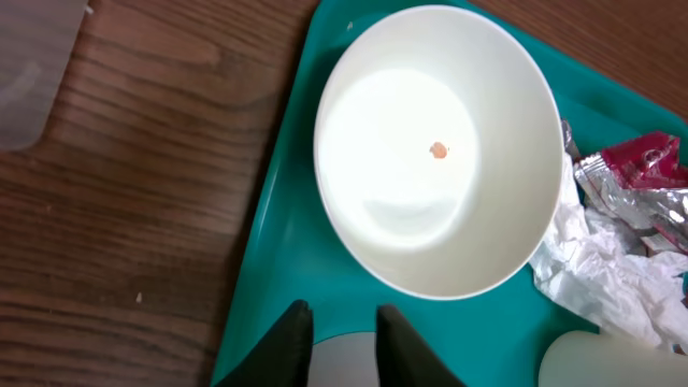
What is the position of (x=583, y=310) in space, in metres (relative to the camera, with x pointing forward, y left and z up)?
(0.202, -0.139, -0.068)

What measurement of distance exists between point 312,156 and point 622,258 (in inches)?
7.85

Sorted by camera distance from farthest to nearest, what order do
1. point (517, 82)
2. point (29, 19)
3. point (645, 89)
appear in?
point (645, 89) → point (517, 82) → point (29, 19)

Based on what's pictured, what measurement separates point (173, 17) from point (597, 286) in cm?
25.5

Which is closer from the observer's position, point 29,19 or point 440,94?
point 29,19

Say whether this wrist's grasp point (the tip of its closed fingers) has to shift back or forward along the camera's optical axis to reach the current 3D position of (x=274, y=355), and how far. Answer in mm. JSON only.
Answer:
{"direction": "back", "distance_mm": 31}

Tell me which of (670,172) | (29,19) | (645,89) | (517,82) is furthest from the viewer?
(645,89)

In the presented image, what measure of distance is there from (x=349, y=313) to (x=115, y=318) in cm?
10.4

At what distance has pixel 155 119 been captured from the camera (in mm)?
150

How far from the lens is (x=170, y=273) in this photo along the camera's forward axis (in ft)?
0.500

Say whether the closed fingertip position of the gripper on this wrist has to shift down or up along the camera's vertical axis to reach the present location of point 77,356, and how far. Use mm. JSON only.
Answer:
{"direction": "down", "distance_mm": 32}

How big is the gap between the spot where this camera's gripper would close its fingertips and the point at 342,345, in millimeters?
90

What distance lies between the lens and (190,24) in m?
0.155

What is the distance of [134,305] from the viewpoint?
148mm

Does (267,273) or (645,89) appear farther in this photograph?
(645,89)

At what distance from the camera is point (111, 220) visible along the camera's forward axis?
0.475 ft

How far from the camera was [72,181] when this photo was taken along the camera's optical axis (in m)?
0.140

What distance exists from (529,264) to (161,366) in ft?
0.681

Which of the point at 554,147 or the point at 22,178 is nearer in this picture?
the point at 22,178

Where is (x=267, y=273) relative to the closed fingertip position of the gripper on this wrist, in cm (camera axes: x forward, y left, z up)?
(6.5, 3.5, -0.3)

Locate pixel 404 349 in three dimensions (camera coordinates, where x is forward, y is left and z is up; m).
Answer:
(0.067, -0.011, -0.030)

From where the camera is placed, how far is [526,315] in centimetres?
21.5

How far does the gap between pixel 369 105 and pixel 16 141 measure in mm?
147

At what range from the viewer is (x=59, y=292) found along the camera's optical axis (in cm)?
13.9

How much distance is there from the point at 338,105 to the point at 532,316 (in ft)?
0.578

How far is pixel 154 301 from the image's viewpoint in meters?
0.150

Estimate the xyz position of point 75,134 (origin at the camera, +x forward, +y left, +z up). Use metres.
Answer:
(0.141, 0.110, 0.024)
